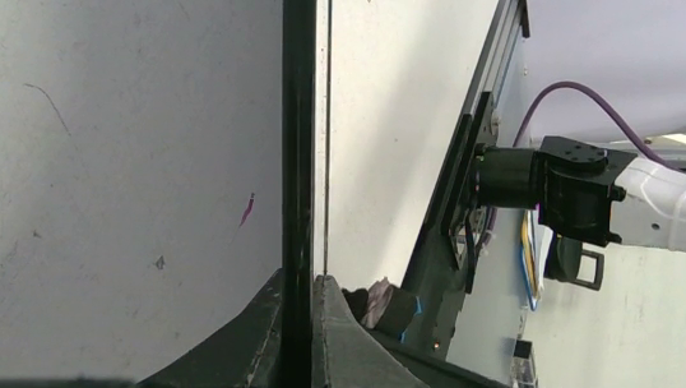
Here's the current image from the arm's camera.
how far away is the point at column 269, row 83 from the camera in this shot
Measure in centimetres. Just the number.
26.1

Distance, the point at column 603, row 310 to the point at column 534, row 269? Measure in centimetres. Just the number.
192.4

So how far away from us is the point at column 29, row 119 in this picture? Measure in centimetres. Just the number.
15.6

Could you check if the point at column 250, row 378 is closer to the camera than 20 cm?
yes

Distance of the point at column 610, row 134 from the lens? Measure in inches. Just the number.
34.8

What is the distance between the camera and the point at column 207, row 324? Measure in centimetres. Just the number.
23.0

